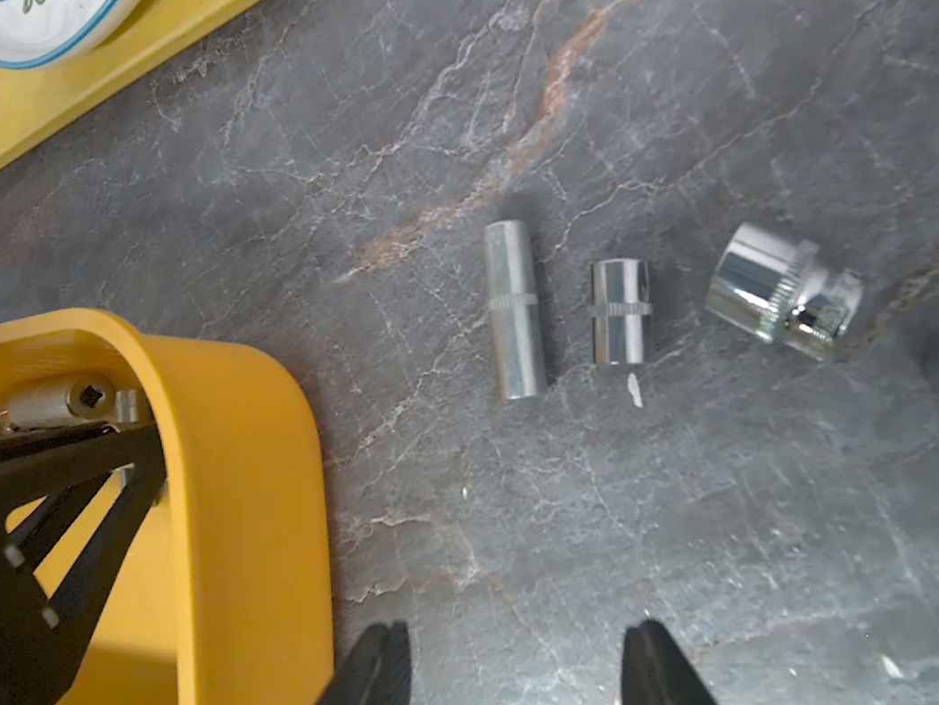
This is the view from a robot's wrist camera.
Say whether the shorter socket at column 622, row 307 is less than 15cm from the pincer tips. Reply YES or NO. YES.
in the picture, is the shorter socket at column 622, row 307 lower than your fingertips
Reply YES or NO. NO.
